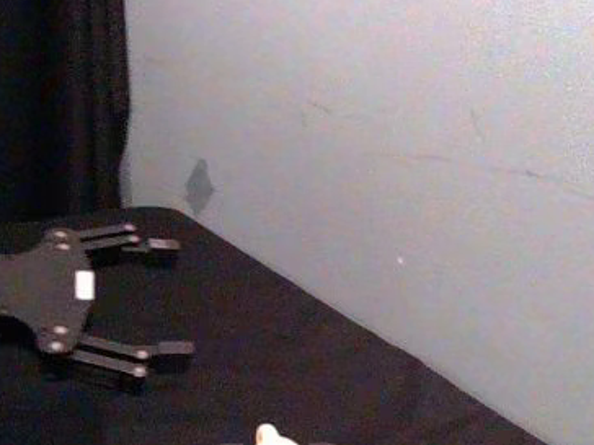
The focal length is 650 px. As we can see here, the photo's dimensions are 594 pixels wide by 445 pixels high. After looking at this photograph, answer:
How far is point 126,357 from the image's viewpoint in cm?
30.6

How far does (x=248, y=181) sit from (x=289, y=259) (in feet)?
0.34

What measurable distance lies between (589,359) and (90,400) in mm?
347

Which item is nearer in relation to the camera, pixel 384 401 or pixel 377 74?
pixel 384 401

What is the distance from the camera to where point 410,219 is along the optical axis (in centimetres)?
53.8

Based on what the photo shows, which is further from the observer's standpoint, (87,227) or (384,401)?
(87,227)

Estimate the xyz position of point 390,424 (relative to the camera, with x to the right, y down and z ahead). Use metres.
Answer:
(0.066, 0.144, 0.455)

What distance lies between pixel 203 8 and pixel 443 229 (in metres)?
0.40

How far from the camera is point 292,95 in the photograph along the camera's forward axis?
63.4cm

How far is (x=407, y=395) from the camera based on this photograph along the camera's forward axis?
49.0 centimetres

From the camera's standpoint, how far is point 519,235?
1.506 feet

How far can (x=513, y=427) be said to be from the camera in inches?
18.12

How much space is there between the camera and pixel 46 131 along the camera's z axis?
930 mm

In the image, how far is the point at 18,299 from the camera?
31.4 cm

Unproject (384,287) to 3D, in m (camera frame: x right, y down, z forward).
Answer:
(0.076, 0.058, 0.571)

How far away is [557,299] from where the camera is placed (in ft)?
1.45

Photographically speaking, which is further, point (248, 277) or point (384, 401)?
point (248, 277)

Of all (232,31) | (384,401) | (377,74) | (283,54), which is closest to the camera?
(384,401)

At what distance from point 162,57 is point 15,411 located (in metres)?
0.53

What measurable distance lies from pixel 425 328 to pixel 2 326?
0.35 m

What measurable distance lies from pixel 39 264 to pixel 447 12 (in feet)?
1.09

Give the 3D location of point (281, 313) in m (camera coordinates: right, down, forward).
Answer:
(-0.015, 0.086, 0.600)

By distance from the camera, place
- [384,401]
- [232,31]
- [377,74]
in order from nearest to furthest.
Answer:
[384,401] → [377,74] → [232,31]
